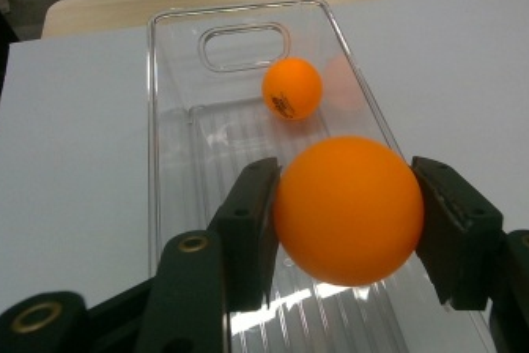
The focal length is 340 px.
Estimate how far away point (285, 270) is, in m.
0.19
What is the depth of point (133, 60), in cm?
27.1
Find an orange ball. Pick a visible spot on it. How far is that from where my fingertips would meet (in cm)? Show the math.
Where the fingertips would meet: at (341, 186), depth ≈ 11.4 cm
Orange ball: at (292, 89), depth ≈ 21.1 cm
Forward = object depth - fingertip depth = 21.1 - 11.4 = 9.7 cm
Right of the fingertips ≈ -2.2 cm
Down from the fingertips ≈ -5.4 cm
Total distance = sqrt(forward^2 + right^2 + down^2) = sqrt(9.7^2 + (-2.2)^2 + (-5.4)^2) = 11.3 cm
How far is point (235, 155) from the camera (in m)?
0.23
